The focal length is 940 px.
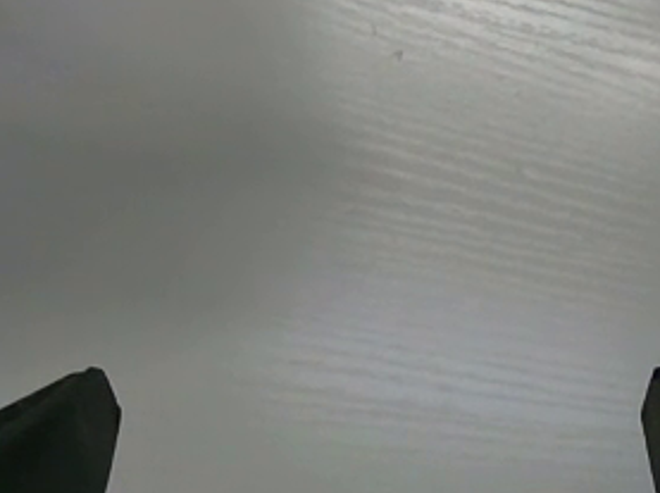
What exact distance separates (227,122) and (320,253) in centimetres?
4.1

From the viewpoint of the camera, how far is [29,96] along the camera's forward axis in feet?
0.695

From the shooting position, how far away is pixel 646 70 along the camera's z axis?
0.769ft

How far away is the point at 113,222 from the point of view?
0.225 meters

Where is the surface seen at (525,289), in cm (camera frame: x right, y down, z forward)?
(5.4, 1.2, 25.2)

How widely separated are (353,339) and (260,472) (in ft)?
0.152

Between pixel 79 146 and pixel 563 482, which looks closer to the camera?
pixel 79 146

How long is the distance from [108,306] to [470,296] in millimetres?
93

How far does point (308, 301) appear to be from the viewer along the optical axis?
0.792ft

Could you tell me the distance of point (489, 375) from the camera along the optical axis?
259 mm

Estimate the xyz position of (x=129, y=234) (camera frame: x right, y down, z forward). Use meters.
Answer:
(-0.047, -0.003, 0.227)

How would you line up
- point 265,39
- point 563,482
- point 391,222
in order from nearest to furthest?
point 265,39, point 391,222, point 563,482

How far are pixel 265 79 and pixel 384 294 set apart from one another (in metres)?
0.064

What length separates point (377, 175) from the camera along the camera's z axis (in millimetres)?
232

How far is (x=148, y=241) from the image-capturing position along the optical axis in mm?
228

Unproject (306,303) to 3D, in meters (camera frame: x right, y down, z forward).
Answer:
(-0.006, 0.015, 0.242)

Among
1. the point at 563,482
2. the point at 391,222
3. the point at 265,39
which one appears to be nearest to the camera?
the point at 265,39

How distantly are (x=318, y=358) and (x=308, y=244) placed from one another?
3.3cm

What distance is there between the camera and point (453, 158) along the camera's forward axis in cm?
23.4

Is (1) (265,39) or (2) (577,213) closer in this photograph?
(1) (265,39)

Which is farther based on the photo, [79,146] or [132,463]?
[132,463]

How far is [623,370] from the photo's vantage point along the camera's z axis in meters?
0.267
